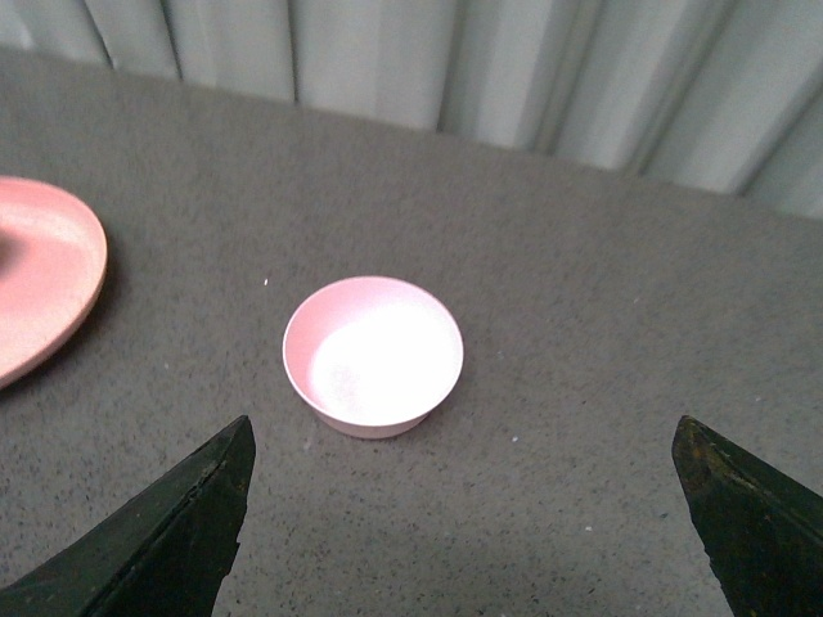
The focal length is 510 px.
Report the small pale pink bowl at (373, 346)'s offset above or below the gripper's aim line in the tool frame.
Down by 5.8 inches
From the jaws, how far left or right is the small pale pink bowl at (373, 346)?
Left by 1.5 inches
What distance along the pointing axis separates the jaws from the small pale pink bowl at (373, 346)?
9.9 inches
